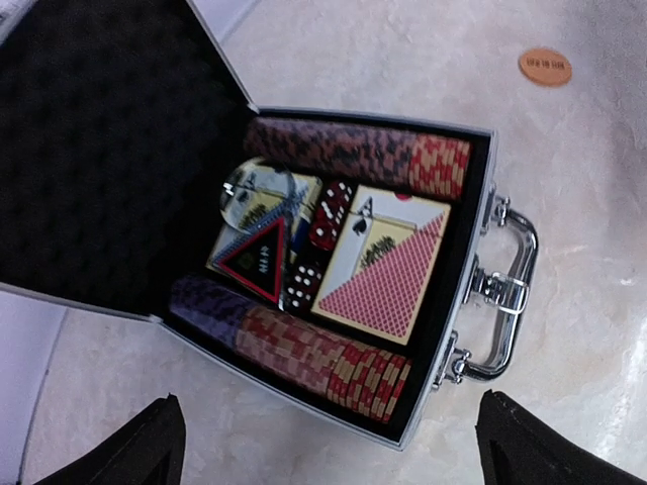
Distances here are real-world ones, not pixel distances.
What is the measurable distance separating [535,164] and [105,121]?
0.286 meters

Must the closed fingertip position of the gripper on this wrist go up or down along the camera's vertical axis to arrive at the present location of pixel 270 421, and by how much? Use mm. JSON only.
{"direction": "down", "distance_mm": 76}

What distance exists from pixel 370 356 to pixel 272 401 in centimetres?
9.5

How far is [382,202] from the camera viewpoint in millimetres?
229

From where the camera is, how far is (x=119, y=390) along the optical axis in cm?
29.0

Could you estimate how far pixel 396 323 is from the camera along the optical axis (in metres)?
0.200

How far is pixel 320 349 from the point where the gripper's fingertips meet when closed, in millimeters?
100

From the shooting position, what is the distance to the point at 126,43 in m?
0.165

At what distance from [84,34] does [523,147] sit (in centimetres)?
29.3

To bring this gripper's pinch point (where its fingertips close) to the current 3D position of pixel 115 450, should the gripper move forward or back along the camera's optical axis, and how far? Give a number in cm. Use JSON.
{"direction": "back", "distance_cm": 3.2}

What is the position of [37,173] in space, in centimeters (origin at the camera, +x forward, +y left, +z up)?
(14.1, 14.9, 3.6)

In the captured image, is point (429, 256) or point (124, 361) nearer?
point (429, 256)

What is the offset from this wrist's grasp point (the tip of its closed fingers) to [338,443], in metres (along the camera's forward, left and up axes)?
(0.115, -0.008, -0.080)

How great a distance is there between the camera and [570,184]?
0.685 feet

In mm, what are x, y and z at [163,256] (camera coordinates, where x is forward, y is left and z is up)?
(259, 125, -10)

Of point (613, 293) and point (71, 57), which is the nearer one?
point (71, 57)

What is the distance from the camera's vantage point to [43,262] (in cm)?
15.5

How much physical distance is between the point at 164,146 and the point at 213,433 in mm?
219

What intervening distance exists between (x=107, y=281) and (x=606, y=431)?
33.4cm

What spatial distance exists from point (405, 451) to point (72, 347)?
1.249ft

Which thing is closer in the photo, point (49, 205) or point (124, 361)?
point (49, 205)

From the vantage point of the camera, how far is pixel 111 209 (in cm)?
20.1

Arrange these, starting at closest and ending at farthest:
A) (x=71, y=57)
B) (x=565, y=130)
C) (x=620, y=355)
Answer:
1. (x=71, y=57)
2. (x=620, y=355)
3. (x=565, y=130)

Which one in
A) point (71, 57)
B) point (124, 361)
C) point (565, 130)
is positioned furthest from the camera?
point (124, 361)

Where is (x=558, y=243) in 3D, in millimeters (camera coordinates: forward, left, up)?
(201, -154, 0)

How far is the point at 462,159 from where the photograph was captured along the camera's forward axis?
0.199 metres

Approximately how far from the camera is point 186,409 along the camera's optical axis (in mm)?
258
